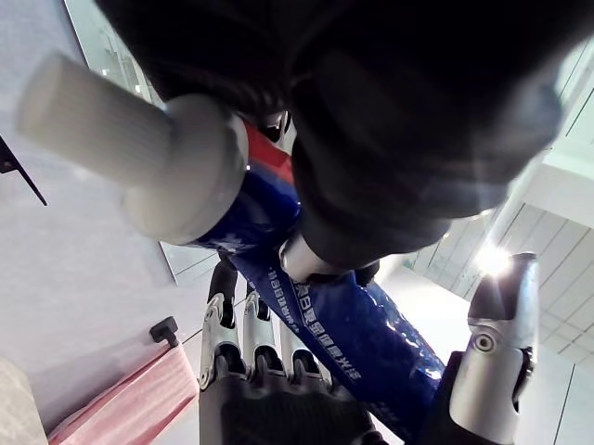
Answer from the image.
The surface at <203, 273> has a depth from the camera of 0.688 meters.
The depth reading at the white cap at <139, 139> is 0.067 meters.
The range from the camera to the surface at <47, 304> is 0.448 meters.
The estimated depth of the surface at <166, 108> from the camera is 0.076 meters.
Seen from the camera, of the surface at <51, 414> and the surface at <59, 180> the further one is the surface at <51, 414>.
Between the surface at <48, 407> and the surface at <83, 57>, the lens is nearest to the surface at <83, 57>.
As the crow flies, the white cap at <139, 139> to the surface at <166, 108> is 0.015 meters.
